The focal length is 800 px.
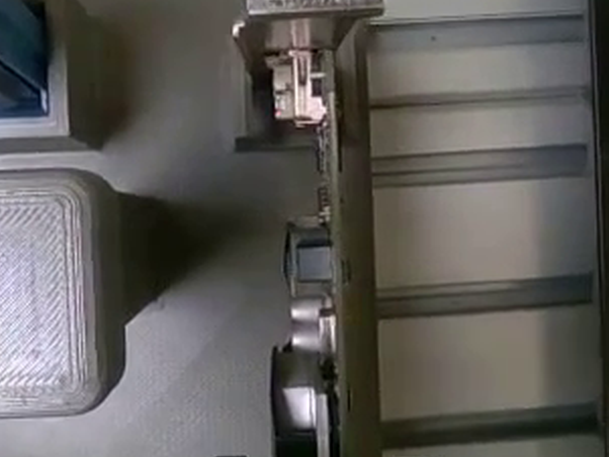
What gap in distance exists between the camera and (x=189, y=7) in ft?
0.749

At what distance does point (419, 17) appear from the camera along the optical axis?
0.783 ft

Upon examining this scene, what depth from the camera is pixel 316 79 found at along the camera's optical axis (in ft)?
0.501

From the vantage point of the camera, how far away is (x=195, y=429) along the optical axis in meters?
0.229

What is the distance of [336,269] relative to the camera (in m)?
0.156

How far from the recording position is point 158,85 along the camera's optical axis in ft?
0.744

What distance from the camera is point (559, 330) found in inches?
9.56

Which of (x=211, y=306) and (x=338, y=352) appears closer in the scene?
(x=338, y=352)

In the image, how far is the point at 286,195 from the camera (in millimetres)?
230

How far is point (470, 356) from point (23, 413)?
0.172 metres

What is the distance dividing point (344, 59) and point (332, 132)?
47mm

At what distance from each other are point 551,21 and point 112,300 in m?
0.188

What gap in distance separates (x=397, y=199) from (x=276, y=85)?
0.078 metres

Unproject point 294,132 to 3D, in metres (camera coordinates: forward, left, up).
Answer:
(0.214, 0.003, 0.026)

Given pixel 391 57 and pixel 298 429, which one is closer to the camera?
pixel 298 429

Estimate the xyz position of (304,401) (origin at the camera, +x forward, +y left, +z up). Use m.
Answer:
(0.161, 0.000, -0.035)

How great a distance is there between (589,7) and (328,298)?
0.403 ft

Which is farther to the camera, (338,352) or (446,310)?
(446,310)

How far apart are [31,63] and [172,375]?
0.096 m

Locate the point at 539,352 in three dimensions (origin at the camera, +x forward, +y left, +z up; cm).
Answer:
(24.3, -7.0, -3.7)

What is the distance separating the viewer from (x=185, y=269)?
0.227 m
